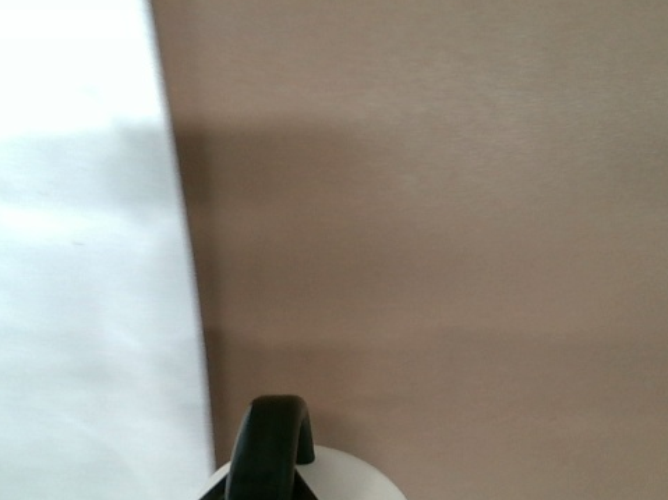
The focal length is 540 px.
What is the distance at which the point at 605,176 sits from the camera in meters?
0.216

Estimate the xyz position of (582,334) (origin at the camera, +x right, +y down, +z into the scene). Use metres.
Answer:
(0.103, 0.036, 0.229)

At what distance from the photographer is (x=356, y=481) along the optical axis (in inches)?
6.92

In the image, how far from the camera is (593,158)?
21.5 centimetres

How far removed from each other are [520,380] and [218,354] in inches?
5.17

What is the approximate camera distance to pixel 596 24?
0.205m

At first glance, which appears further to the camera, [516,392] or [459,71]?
[516,392]

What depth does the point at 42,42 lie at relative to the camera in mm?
202

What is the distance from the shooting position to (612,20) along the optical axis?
205 mm

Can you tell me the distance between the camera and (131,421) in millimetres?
236

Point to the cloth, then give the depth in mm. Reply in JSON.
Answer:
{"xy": [6, 227], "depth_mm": 218}

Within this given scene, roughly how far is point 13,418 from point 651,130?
296 millimetres

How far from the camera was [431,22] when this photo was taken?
0.205 metres

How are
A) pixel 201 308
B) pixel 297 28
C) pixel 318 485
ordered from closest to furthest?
pixel 318 485
pixel 297 28
pixel 201 308

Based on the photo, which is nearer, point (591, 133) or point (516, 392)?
point (591, 133)

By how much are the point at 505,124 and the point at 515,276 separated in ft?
0.198

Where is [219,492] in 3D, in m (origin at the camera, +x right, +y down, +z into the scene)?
(-0.029, 0.061, 0.129)

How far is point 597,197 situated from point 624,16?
65mm
